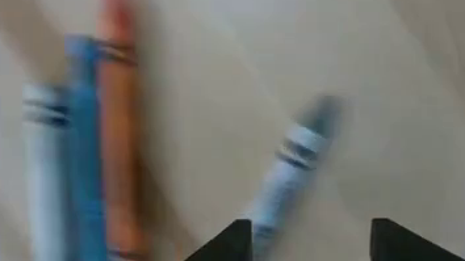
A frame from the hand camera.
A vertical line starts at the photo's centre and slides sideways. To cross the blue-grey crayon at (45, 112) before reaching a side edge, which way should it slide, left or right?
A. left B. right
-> A
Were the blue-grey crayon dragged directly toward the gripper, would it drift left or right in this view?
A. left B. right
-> B
